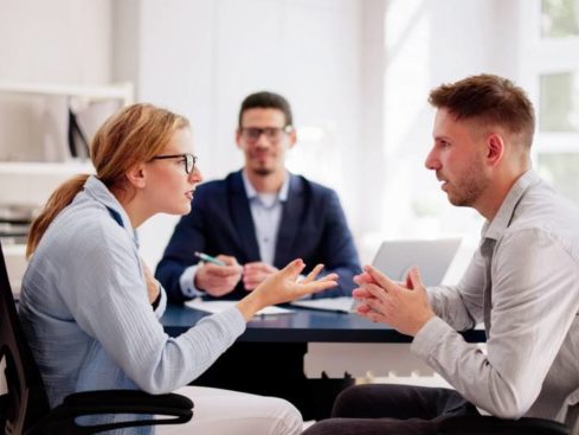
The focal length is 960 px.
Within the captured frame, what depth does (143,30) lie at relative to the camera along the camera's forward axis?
4.66 m

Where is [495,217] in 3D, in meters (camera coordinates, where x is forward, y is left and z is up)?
(2.10, -0.46, 0.00)

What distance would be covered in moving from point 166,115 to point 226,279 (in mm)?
897

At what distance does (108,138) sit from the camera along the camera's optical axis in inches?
85.3

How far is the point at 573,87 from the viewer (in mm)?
4882

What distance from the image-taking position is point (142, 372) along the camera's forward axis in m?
1.90

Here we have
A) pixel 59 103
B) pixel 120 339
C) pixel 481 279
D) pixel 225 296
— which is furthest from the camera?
pixel 59 103

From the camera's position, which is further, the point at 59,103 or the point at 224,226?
the point at 59,103

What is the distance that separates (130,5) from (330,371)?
265 centimetres

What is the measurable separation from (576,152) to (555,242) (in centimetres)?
314

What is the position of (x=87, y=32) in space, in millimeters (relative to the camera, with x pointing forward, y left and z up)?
(4804, 1009, 921)

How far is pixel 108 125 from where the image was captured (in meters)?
2.18

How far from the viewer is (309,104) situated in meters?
5.25

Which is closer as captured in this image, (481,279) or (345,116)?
(481,279)

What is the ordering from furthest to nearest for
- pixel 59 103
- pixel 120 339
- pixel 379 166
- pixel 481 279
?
pixel 379 166, pixel 59 103, pixel 481 279, pixel 120 339

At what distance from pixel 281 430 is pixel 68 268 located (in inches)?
25.2

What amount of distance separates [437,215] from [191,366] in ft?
11.0

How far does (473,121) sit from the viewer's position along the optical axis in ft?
6.80

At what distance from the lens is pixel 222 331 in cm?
206

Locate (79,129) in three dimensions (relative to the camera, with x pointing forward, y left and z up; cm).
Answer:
(451, 98, 41)

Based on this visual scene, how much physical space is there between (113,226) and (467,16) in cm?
362

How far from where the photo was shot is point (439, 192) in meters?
5.22

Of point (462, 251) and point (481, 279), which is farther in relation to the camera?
point (462, 251)
